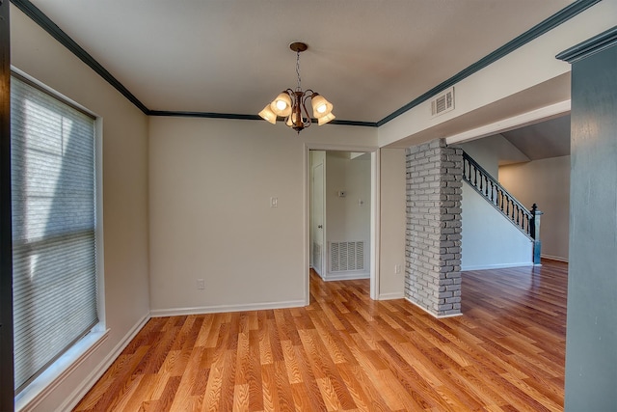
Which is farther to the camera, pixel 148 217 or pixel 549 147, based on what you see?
pixel 549 147

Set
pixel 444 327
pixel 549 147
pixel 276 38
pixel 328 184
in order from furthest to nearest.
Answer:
pixel 549 147, pixel 328 184, pixel 444 327, pixel 276 38

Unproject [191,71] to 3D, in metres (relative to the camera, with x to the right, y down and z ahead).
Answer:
(-0.93, -1.07, 2.21)

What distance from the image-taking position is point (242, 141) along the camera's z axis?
3.31 meters

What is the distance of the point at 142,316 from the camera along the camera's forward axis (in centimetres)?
294

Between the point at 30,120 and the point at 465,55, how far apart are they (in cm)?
271

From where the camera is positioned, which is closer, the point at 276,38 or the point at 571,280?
the point at 571,280

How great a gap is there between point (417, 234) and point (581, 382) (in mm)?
2263

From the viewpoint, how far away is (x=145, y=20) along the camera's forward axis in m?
1.59

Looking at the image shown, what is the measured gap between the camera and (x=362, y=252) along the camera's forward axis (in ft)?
16.1

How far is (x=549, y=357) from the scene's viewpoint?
233cm

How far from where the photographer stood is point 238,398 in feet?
6.12

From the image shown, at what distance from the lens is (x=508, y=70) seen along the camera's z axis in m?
1.82

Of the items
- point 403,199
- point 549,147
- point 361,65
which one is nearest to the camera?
point 361,65

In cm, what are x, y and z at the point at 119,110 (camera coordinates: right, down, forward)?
(-168, -85, 246)

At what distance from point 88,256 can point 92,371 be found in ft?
2.75

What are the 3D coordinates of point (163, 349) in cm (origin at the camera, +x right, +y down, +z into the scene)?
(-130, 128, 248)

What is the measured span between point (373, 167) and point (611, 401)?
2883 millimetres

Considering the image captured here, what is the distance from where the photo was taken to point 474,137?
2777 millimetres

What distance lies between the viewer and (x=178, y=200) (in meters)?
3.21

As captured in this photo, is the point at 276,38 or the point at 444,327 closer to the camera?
the point at 276,38

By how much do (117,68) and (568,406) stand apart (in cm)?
354

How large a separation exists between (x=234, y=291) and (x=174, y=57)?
2492 mm
